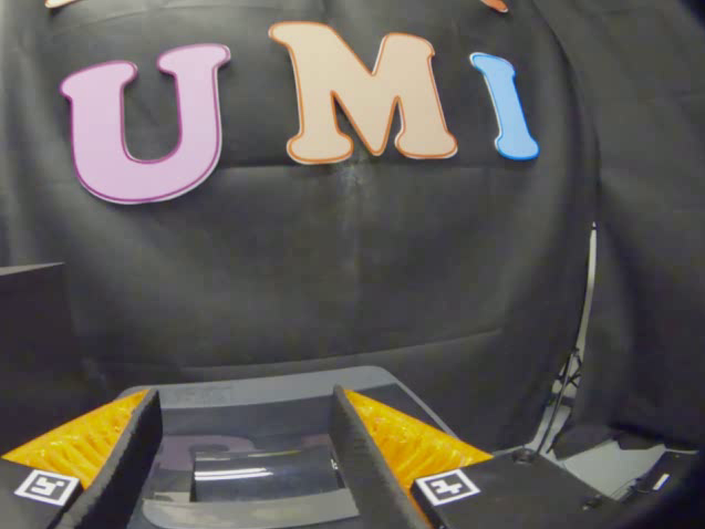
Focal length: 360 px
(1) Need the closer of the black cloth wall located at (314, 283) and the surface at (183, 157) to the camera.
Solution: the surface at (183, 157)
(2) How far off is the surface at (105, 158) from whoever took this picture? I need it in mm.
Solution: 462 millimeters
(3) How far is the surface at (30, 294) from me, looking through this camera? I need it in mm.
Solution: 232 millimeters
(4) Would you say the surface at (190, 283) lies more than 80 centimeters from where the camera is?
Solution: no
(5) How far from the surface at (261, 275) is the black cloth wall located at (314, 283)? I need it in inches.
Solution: 3.5 inches
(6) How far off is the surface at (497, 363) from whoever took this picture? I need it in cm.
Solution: 73.2 centimeters
